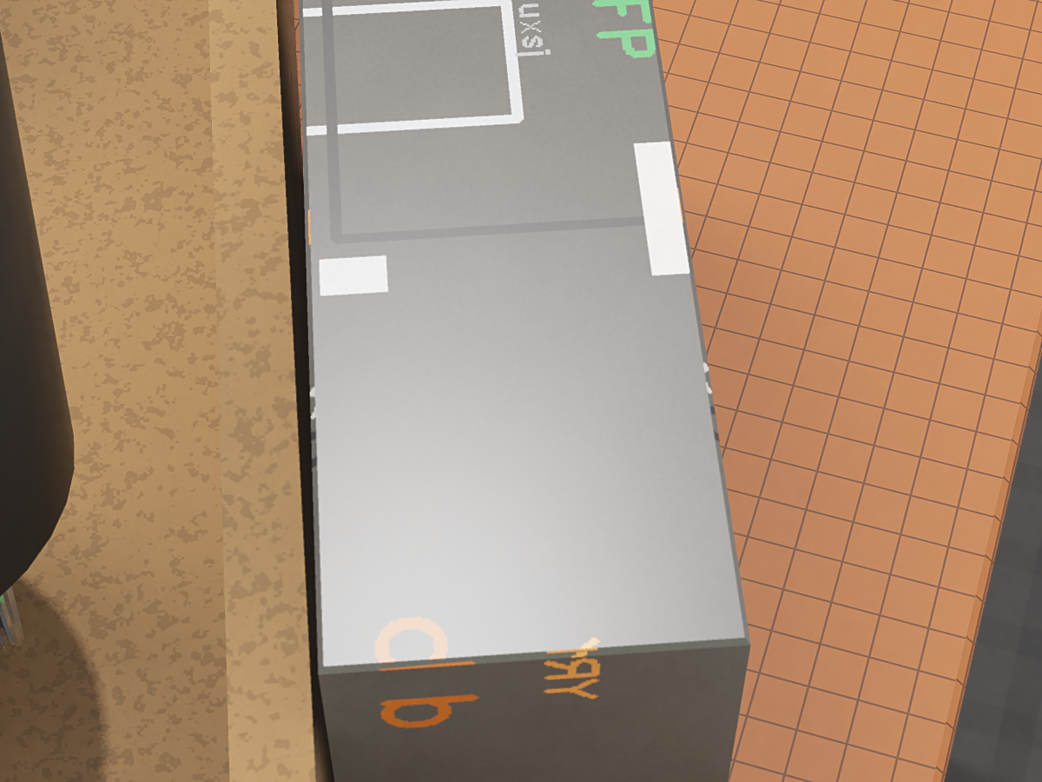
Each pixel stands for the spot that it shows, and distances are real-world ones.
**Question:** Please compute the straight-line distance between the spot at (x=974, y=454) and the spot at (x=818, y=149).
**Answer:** Roughly 3.2 in in a straight line.

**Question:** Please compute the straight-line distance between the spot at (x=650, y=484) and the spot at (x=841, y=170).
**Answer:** Roughly 6.9 in in a straight line.

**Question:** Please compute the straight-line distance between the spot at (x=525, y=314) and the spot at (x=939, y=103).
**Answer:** Roughly 7.2 in in a straight line.

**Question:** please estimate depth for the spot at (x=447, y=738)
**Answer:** 13.0 in, roughly.

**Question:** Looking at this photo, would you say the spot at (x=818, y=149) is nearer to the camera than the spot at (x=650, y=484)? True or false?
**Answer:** false

